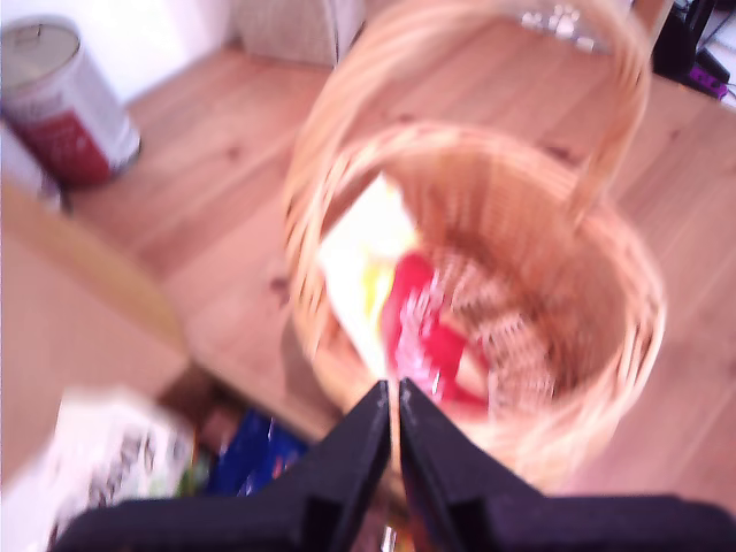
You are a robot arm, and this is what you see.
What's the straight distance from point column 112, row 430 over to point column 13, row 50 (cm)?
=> Around 37.1 cm.
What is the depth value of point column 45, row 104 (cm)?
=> Point column 45, row 104 sits about 42.3 cm away.
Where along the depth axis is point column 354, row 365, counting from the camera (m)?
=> Maybe 0.249 m.
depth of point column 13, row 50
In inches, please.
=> About 17.1 in.
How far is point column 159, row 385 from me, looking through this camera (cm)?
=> Close to 30.9 cm.
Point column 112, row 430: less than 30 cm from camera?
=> yep
